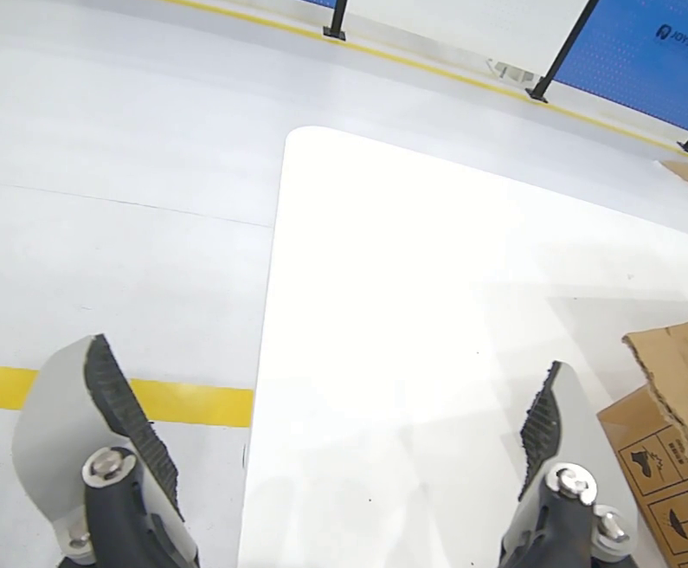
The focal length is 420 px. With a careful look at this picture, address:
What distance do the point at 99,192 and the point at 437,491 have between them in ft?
4.41

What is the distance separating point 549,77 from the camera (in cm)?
289.1

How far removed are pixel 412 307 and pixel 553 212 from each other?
27.8 centimetres

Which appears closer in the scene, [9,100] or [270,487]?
[270,487]

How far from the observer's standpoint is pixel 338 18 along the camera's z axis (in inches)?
102.66

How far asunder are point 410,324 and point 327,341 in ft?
0.23

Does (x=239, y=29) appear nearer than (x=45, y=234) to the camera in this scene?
No

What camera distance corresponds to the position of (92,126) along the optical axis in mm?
1441

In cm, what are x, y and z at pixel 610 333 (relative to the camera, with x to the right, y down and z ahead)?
(24.5, 4.5, 37.3)

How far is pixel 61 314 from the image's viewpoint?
95.6 centimetres

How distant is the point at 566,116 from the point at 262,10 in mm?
2028

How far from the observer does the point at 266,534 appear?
0.18 metres

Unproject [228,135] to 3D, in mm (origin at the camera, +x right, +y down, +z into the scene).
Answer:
(-433, -549, 1623)

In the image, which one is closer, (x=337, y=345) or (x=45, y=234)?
(x=337, y=345)

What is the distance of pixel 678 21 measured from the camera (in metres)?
2.67

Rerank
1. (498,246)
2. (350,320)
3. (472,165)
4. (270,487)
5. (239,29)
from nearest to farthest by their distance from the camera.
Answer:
(270,487), (350,320), (498,246), (472,165), (239,29)

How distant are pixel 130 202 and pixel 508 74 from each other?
2.62 meters

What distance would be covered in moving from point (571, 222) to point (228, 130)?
4.729 ft

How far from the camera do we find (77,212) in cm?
117.5

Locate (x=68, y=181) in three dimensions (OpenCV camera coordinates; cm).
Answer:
(-81.4, -30.5, 124.7)

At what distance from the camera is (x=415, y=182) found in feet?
1.46

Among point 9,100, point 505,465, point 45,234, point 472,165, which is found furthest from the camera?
point 472,165

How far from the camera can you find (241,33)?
2.28 meters
